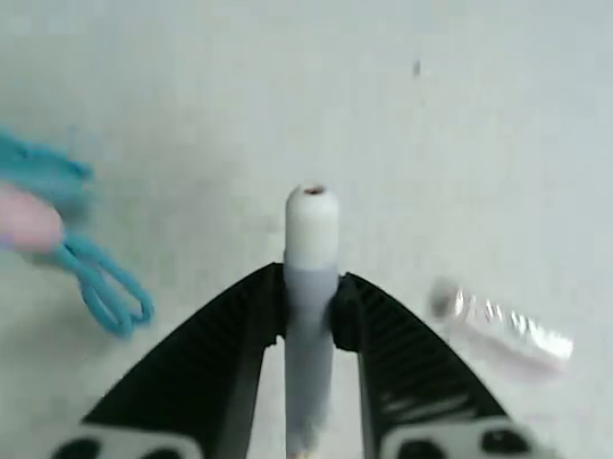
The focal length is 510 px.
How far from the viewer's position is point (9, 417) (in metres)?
0.255

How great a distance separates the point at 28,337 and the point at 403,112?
230 mm

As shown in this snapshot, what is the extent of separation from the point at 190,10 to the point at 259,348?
0.259 m

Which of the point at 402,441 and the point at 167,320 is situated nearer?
the point at 402,441

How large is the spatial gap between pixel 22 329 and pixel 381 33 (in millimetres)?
254

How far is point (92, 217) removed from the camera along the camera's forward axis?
27.9 cm

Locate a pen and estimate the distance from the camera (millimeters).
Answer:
[310,231], 121 millimeters

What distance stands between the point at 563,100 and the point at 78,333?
0.296 meters

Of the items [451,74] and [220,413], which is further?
[451,74]

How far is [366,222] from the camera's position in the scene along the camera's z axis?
27.5 centimetres

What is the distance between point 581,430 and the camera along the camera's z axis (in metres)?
0.243

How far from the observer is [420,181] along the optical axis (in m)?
0.281

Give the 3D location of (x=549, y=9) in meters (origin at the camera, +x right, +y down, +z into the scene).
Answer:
(0.151, -0.137, 0.308)

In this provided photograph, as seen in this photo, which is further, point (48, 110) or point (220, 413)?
point (48, 110)

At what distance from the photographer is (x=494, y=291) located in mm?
263

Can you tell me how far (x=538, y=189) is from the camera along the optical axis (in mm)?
278

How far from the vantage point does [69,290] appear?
0.893 feet

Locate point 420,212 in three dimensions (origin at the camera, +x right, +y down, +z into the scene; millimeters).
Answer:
(62, -9, 276)
